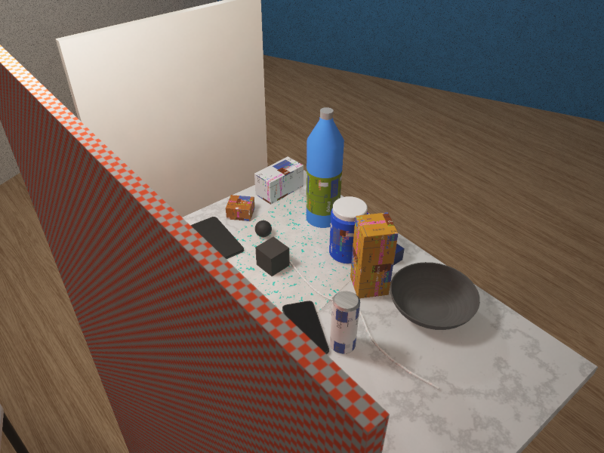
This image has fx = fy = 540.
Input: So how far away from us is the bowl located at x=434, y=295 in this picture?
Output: About 1.21 meters.
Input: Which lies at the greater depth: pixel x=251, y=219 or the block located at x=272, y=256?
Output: Pixel x=251, y=219.
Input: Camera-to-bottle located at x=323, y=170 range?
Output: About 1.28 meters.
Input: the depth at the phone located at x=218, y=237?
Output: About 1.35 meters.
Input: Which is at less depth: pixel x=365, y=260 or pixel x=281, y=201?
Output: Pixel x=365, y=260.
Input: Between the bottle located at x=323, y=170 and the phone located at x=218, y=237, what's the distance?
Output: About 0.31 meters.
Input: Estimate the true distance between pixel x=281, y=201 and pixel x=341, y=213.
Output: About 0.31 meters.
